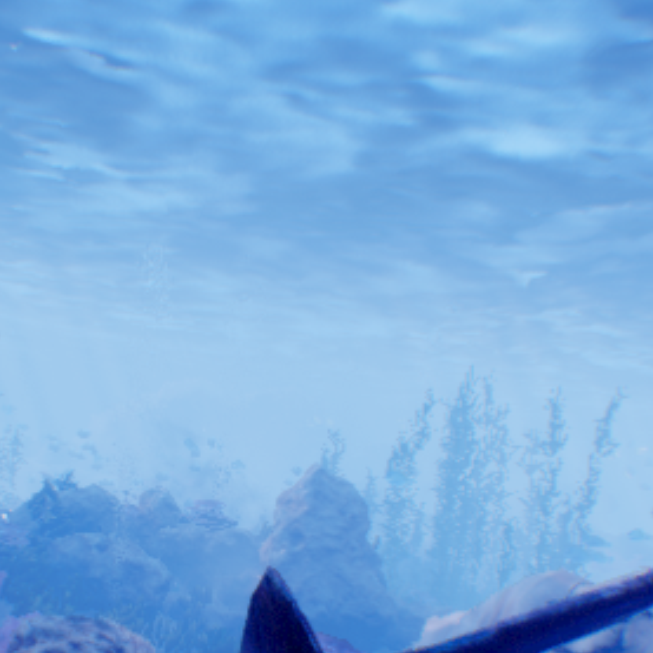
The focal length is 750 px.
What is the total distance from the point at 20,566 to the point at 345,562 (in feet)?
23.5

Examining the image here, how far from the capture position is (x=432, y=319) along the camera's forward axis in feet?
132

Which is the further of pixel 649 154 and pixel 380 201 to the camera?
pixel 380 201

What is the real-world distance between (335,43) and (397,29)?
1.24 metres

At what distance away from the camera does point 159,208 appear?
27.4 meters

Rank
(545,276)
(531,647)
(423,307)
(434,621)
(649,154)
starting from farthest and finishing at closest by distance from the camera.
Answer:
1. (423,307)
2. (545,276)
3. (649,154)
4. (434,621)
5. (531,647)

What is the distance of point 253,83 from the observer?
18.0 m

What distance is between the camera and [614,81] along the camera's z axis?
16796mm

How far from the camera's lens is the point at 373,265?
3152 cm

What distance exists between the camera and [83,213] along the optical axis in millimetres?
28919

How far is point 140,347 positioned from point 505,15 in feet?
189

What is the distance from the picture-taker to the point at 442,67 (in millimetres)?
16768

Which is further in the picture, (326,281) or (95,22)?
(326,281)

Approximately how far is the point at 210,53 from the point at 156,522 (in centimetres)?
1037

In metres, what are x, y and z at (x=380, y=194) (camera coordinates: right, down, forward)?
(1.32, -3.52, 23.86)

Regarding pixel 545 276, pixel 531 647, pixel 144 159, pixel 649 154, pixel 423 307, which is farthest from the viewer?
pixel 423 307

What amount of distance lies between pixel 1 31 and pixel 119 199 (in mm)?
10275

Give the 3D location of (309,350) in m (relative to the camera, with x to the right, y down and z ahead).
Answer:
(-1.51, 2.06, 56.08)

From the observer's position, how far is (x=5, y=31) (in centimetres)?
1669

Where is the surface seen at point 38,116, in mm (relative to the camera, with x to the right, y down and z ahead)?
(-7754, -5415, 20717)

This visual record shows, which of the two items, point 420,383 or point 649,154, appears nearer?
point 649,154

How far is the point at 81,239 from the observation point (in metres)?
32.7

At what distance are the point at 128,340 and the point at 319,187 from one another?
44372 millimetres
